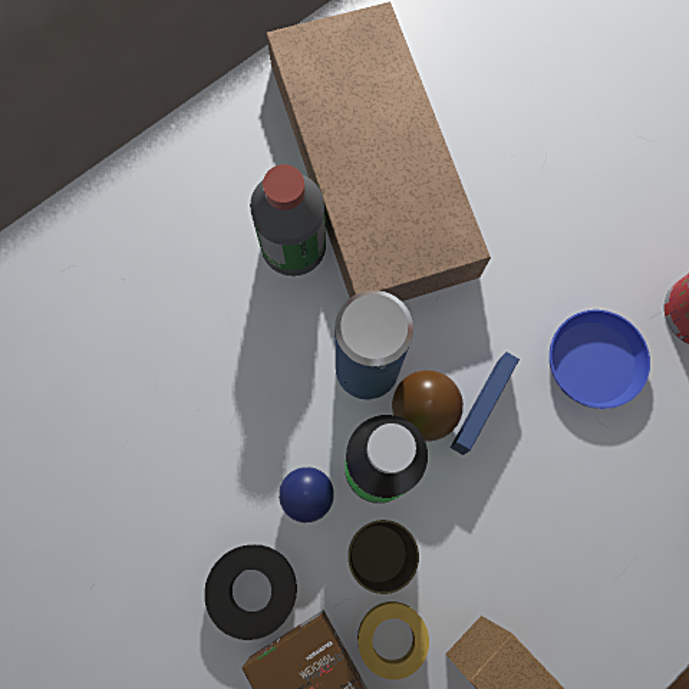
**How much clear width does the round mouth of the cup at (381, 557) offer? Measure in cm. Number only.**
4.6

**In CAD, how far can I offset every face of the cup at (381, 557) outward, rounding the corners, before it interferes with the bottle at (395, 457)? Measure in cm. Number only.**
1.4

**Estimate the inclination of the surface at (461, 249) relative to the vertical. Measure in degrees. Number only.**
90

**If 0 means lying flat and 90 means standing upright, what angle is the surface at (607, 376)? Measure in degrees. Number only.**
0

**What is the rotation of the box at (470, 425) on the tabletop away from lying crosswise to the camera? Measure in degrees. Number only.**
59

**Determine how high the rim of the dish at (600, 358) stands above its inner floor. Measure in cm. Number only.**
1.6

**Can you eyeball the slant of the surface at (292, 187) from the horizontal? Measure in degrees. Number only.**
1

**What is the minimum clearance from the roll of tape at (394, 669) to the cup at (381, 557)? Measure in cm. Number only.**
1.4

